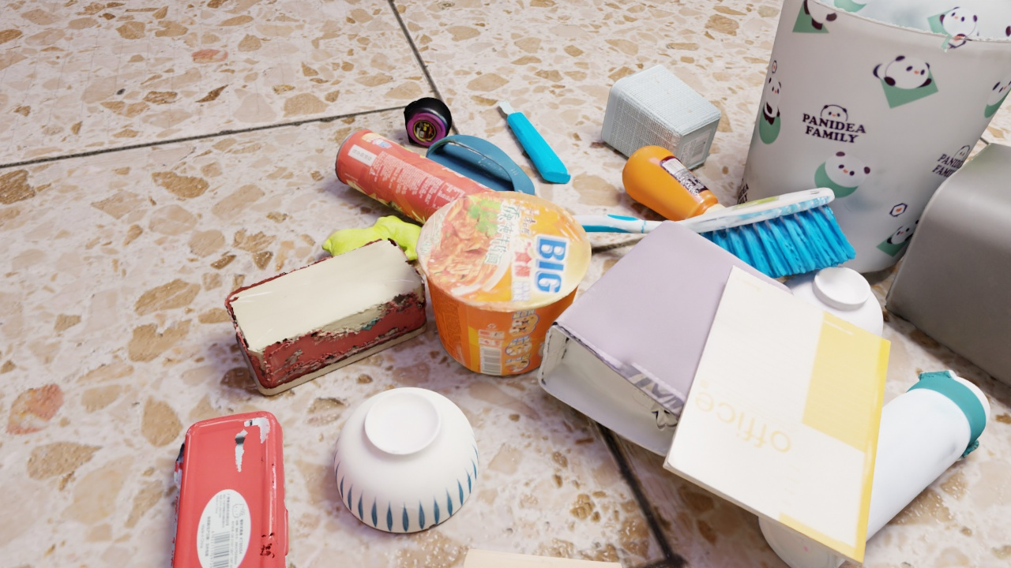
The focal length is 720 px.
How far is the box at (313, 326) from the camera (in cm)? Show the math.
Edge pixels: (241, 350), (422, 278)
Actual span: about 17.9 cm
Span in the image = sqrt((422 - 241)^2 + (350 - 278)^2) = 195 px
Depth = focal length * actual span / span in the image = 720 * 17.9 / 195 = 66.1 cm
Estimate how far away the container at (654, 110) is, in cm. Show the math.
Edge pixels: (606, 103), (717, 126)
Actual span: about 13.8 cm
Span in the image = sqrt((717 - 606)^2 + (126 - 103)^2) = 113 px
Depth = focal length * actual span / span in the image = 720 * 13.8 / 113 = 87.9 cm
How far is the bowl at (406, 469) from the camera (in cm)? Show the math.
Edge pixels: (406, 387), (406, 533)
Actual span: about 11.5 cm
Span in the image = 533 - 387 = 146 px
Depth = focal length * actual span / span in the image = 720 * 11.5 / 146 = 56.7 cm
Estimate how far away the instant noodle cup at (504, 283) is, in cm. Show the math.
Edge pixels: (503, 191), (503, 375)
Actual span: about 16.8 cm
Span in the image = 375 - 191 = 184 px
Depth = focal length * actual span / span in the image = 720 * 16.8 / 184 = 65.7 cm
